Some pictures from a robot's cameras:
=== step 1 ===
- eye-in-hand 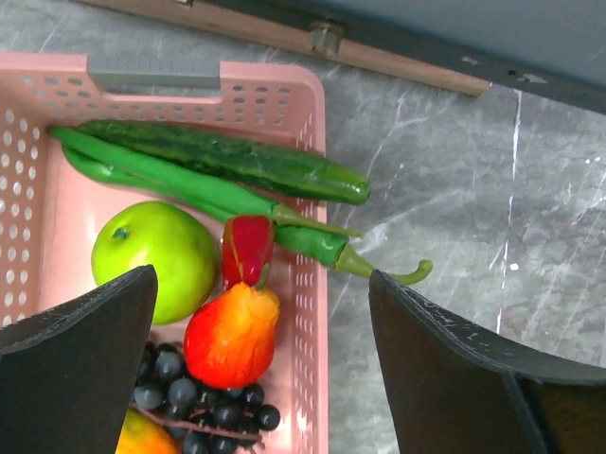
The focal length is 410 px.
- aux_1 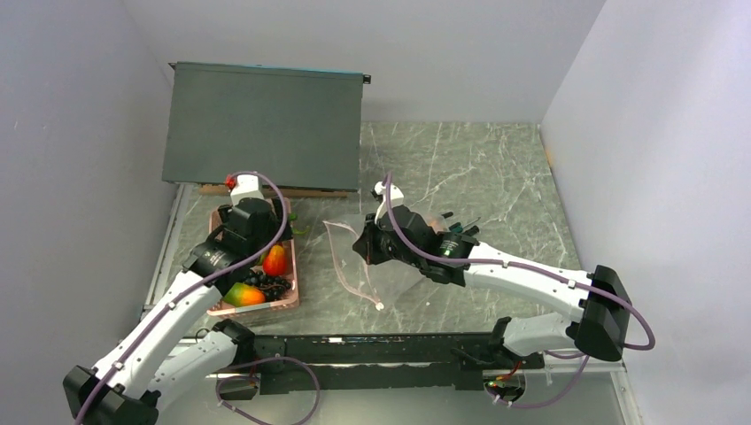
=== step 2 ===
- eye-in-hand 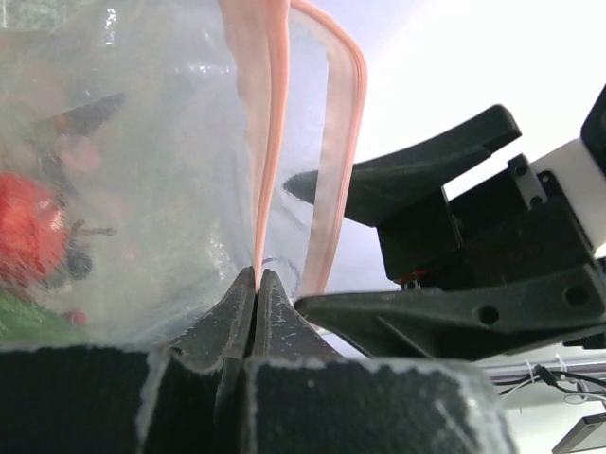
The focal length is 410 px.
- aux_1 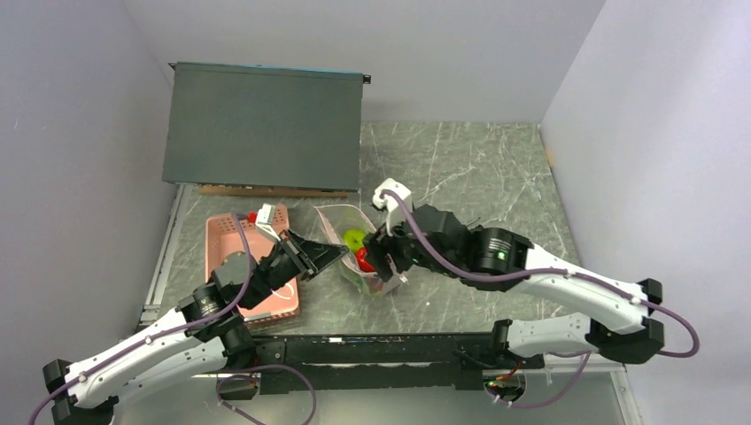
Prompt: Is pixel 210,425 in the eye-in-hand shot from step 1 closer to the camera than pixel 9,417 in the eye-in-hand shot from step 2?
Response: no

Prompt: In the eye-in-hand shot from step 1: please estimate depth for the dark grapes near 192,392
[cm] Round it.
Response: 26

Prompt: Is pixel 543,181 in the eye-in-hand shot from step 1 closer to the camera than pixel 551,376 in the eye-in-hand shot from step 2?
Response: yes

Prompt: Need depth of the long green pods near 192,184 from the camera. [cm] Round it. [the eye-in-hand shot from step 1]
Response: 25

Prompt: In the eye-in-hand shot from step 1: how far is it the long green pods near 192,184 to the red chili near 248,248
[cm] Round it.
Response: 6

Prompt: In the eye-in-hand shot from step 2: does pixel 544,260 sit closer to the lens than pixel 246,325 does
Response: no

